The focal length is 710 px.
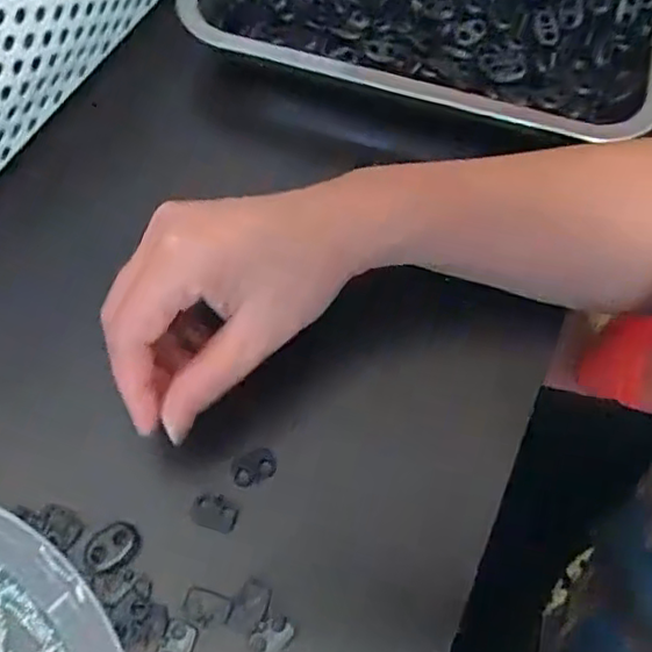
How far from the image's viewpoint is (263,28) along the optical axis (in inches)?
16.31

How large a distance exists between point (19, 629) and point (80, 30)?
288mm

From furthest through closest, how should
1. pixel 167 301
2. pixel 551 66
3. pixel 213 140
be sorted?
pixel 213 140 > pixel 551 66 > pixel 167 301

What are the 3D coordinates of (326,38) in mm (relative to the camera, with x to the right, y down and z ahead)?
(0, -170, 413)

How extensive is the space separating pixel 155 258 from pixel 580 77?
0.923ft

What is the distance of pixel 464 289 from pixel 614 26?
0.682 feet

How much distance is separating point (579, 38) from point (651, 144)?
10.2 centimetres

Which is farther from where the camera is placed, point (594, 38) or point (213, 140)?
point (213, 140)

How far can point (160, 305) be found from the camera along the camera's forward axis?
0.255 metres

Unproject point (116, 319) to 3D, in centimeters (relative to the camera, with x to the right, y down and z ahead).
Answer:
(-7.8, -0.3, 26.3)

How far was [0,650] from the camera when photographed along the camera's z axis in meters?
0.268

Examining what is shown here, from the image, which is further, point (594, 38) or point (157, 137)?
point (157, 137)

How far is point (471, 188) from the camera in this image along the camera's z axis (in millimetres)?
314

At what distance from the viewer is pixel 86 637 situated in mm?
268

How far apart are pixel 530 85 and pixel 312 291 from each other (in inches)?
8.12

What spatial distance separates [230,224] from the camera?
0.891 feet

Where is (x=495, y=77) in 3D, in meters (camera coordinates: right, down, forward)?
(0.096, -0.142, 0.401)

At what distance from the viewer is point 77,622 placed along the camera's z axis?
0.268 meters

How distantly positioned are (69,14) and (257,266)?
7.53 inches

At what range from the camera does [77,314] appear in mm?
503

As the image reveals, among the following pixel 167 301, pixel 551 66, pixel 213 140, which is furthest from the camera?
pixel 213 140

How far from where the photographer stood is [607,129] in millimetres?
370
